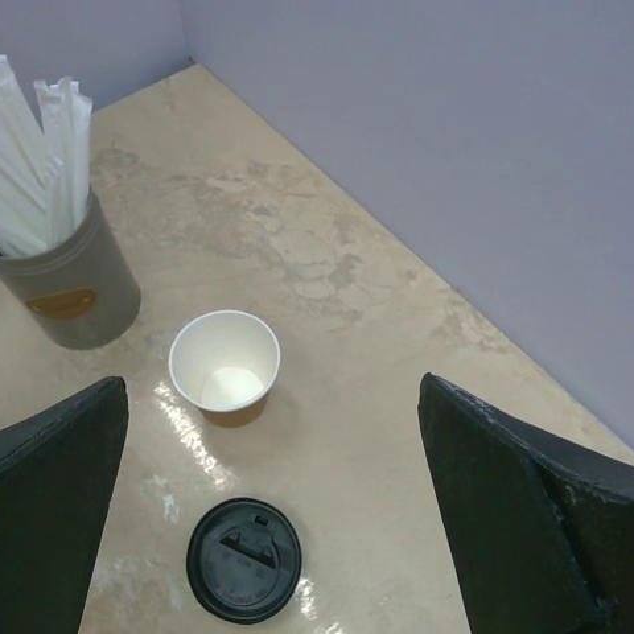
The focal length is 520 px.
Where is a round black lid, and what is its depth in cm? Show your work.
Location: (243, 559)
Edges: (186, 561), (300, 561)
Apparent span = 300 − 186 = 114 px
Actual span ≈ 9.0 cm
Distance from the camera = focal length × actual span / apparent span = 520 × 9.0 / 114 = 41.1 cm
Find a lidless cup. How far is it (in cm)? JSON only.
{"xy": [225, 366], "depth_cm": 49.4}
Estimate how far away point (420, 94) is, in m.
0.444
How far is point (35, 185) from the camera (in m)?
0.418
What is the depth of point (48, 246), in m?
0.431
